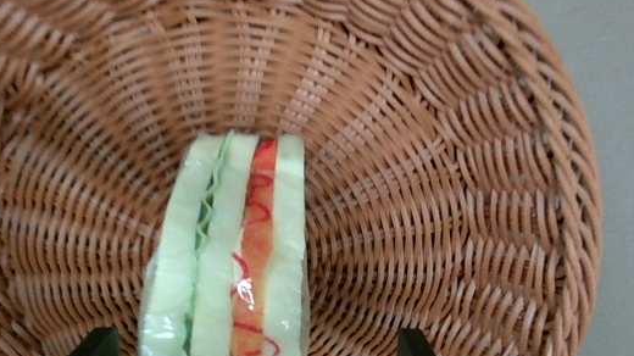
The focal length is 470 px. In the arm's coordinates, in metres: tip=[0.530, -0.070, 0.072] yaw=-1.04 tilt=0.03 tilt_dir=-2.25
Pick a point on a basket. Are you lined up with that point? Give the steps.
Basket: pixel (89, 27)
Where the gripper would land: (262, 337)
Gap right in the picture ≈ -0.071 m
Gap up in the picture ≈ 0.110 m
Picture right, in the arm's axes = (cos(yaw), sin(yaw)) = (cos(-1.04), sin(-1.04)) = (0.506, -0.862)
Picture up, in the arm's axes = (-sin(yaw), cos(yaw)) = (0.862, 0.506)
Move = gap right × picture right + gap up × picture up = -0.071 × (0.506, -0.862) + 0.110 × (0.862, 0.506) = (0.059, 0.117) m
New position = tip + move = (0.530, -0.070) + (0.059, 0.117) = (0.589, 0.047) m
Distance to move = √(0.059² + 0.117²) = 0.131 m
Lined up (within 0.02 m)? 0.131 ≥ 0.02, so no
